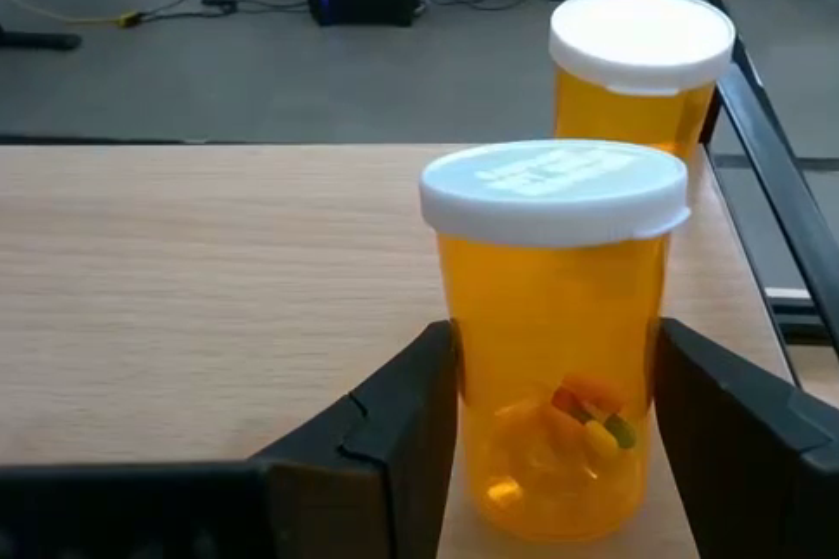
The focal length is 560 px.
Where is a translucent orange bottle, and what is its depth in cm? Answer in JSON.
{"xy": [639, 40], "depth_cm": 12.9}
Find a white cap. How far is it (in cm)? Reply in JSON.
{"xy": [557, 192], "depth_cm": 8.3}
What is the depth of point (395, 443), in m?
0.063
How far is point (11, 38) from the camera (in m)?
2.429
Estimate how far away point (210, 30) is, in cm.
254.6
